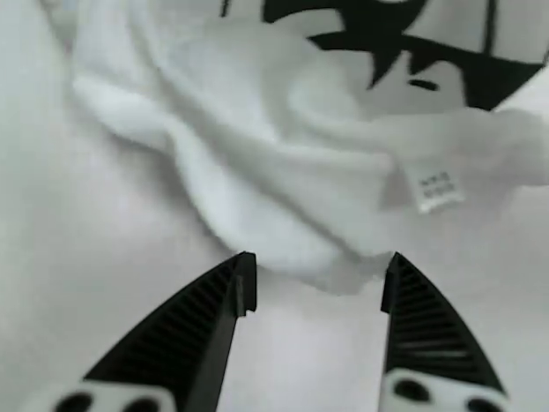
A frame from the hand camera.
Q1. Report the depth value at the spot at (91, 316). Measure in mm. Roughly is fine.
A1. about 192 mm

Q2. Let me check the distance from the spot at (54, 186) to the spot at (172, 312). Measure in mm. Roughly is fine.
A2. about 112 mm

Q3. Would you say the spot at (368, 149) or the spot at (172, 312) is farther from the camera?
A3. the spot at (368, 149)

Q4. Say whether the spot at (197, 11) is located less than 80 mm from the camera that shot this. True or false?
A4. false

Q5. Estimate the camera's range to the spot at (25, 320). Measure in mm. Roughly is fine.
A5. about 195 mm

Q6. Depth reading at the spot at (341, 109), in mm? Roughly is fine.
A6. about 159 mm

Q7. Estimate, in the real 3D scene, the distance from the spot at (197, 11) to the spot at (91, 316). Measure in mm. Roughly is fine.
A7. about 146 mm

